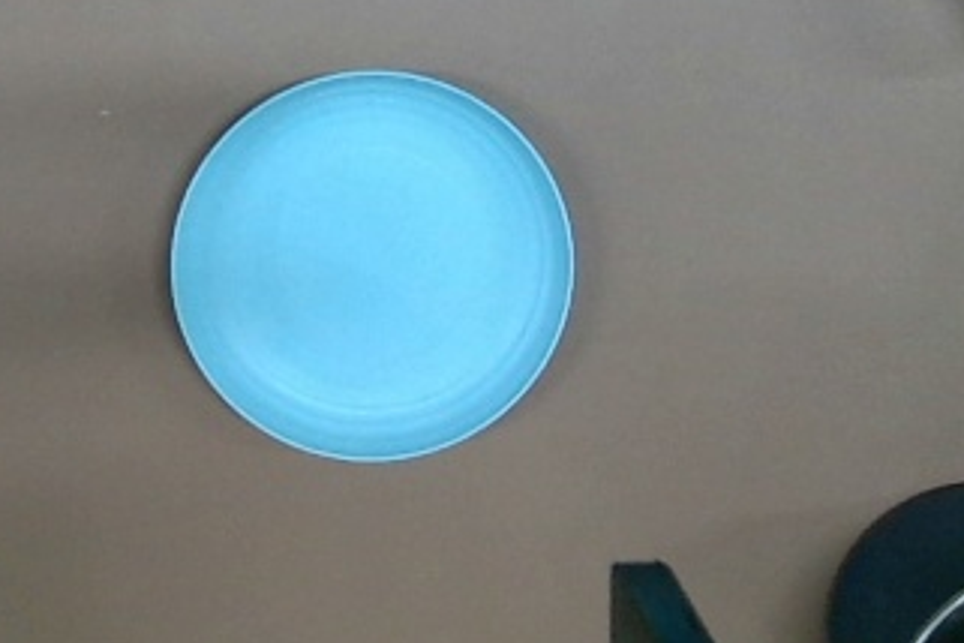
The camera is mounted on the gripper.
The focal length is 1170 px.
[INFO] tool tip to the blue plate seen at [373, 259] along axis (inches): 17
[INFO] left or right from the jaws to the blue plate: right
